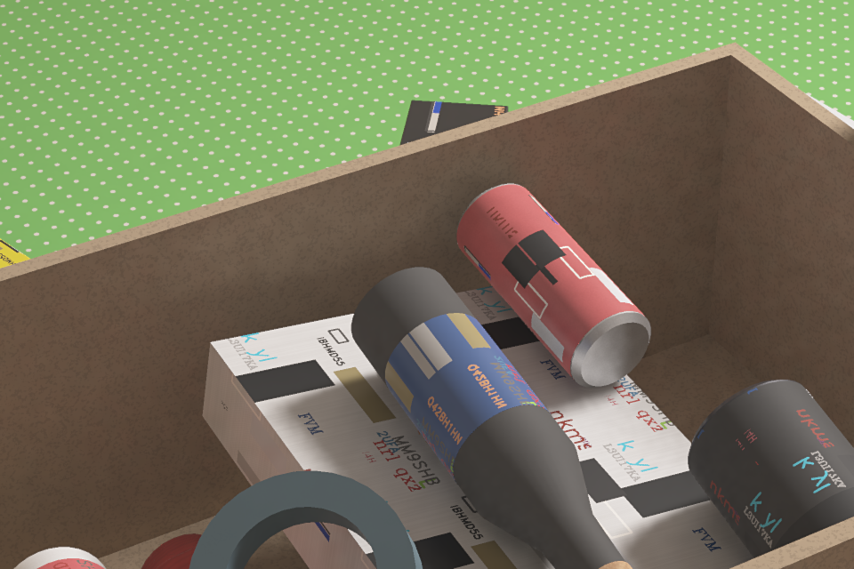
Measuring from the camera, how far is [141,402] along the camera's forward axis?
51.14 inches

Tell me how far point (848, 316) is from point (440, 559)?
363 mm

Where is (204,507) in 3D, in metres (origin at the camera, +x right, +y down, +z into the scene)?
(-0.135, 0.135, 1.367)

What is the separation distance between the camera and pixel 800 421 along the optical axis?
1133mm

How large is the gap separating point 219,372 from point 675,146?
34.4cm

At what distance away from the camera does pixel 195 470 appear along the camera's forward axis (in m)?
1.348

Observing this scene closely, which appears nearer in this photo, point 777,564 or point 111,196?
point 777,564

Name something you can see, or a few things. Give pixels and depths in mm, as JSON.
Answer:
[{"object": "can", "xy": [553, 285], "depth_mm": 1259}]

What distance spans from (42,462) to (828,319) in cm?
48.4

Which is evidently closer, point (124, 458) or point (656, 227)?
point (124, 458)

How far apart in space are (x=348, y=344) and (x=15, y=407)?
18.9 centimetres

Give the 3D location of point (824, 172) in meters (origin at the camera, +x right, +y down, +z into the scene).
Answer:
(0.237, -0.067, 1.342)

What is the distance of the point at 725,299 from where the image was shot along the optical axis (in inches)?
58.54

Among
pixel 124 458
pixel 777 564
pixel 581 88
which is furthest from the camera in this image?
pixel 581 88

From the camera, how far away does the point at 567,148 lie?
1365 millimetres

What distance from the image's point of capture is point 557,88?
3.610 m

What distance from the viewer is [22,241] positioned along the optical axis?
327.3cm

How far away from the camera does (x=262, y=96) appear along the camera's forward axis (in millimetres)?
3597
